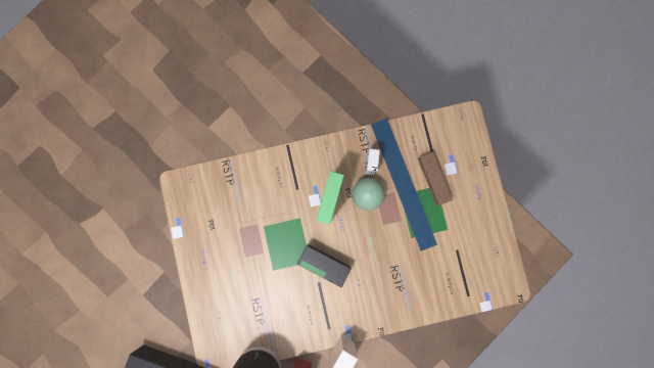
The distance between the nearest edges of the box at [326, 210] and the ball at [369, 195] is 1.7 cm.
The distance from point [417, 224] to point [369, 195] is 8.6 cm.
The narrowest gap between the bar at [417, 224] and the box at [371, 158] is 0.9 cm.
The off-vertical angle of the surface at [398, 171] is 90°.
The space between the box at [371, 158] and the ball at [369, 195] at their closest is 0.7 cm.
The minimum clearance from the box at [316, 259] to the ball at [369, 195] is 7.3 cm.
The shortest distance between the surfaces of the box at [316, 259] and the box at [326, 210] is 3.4 cm.
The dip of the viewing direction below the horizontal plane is 85°.
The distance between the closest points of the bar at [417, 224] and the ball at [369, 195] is 2.3 cm.
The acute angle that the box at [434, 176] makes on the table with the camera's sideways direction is 69°.
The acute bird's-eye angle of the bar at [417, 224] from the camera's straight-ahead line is 20°.
